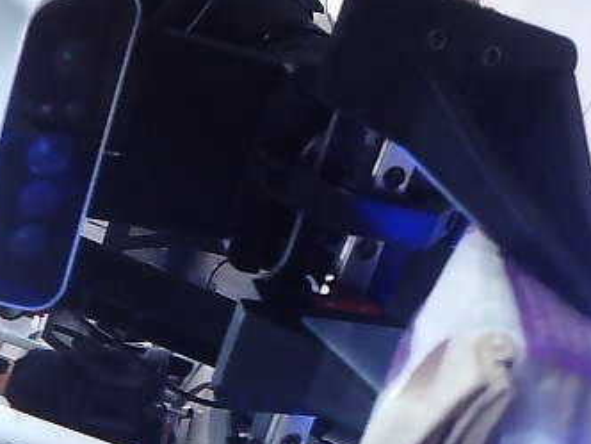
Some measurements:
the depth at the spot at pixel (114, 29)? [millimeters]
157mm.
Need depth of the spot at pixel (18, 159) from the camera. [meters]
0.160m.
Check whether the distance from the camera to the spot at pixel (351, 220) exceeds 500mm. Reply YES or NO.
NO.
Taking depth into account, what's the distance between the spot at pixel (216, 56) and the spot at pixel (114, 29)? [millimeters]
43mm.
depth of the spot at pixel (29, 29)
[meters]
0.147m.
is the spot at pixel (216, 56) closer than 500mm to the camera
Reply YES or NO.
YES.
